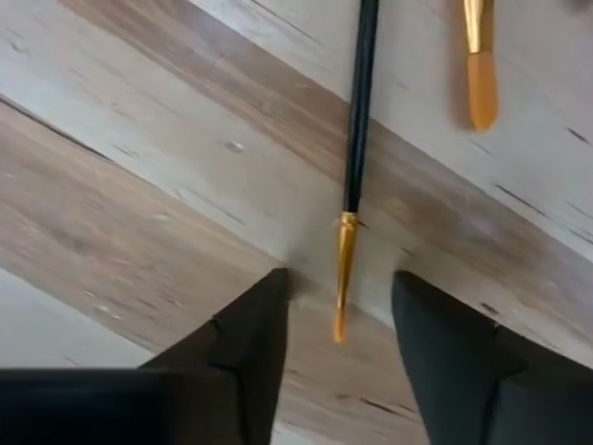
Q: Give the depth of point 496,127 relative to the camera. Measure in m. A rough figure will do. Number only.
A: 0.08
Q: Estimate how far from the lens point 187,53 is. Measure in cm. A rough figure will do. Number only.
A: 8
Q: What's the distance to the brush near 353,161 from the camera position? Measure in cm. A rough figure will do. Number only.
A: 8
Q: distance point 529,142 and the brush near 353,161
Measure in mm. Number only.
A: 36
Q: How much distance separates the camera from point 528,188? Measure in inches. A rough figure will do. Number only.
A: 3
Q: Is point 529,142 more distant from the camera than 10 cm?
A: no
